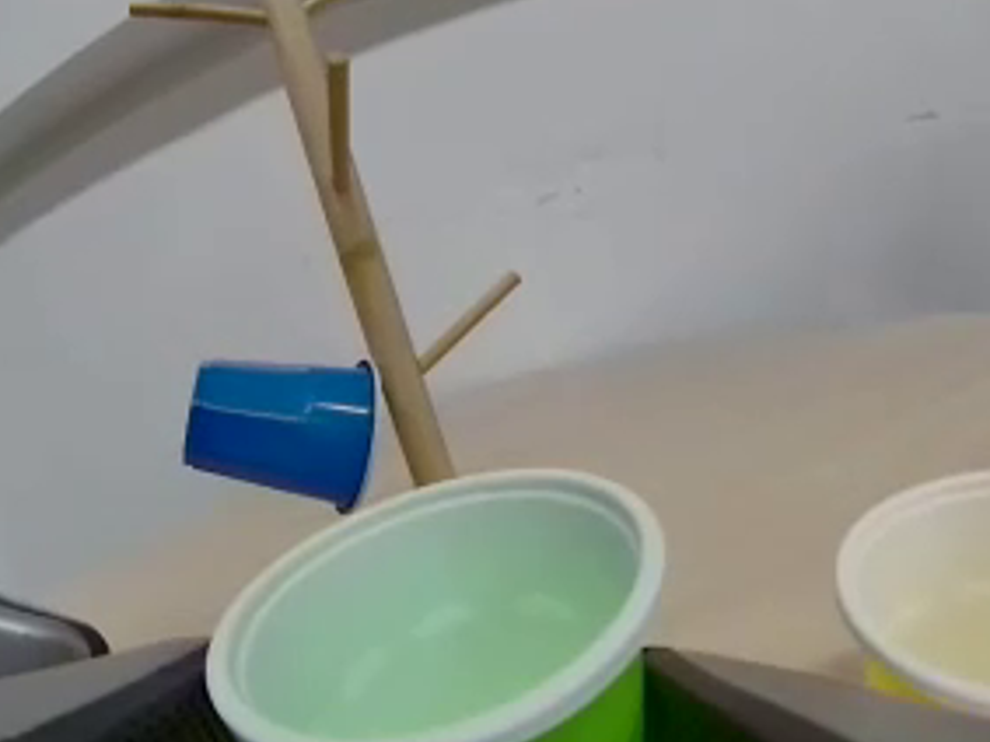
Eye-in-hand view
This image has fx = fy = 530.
(1) What length does the blue cup at [285, 425] have?
Solution: 76 millimeters
(2) 31 millimeters wide hole, the blue cup at [285, 425] pass or not
Solution: no
(3) What's the depth of the green cup at [442, 656] in this frame?
Solution: 112 millimeters
(4) How far are the green cup at [442, 656] and the blue cup at [285, 425] from each other?
Solution: 126 millimeters
